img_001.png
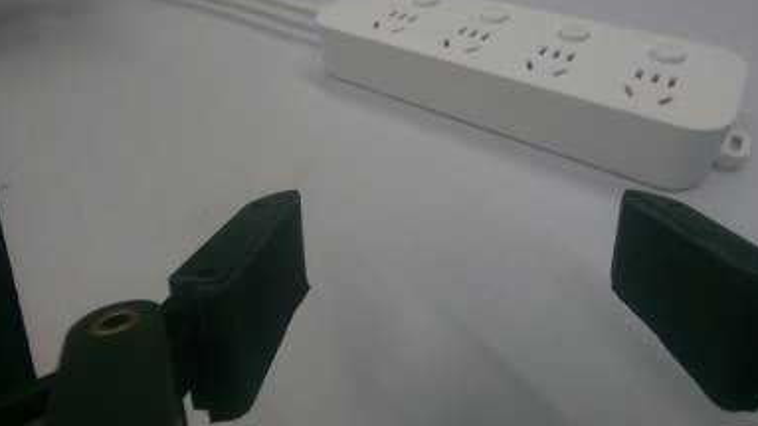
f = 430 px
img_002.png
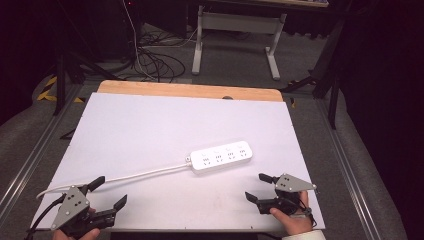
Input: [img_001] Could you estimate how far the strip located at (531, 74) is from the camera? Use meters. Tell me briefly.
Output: Looks like 0.180 m.
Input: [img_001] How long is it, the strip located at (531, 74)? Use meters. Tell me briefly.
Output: 0.188 m or so.
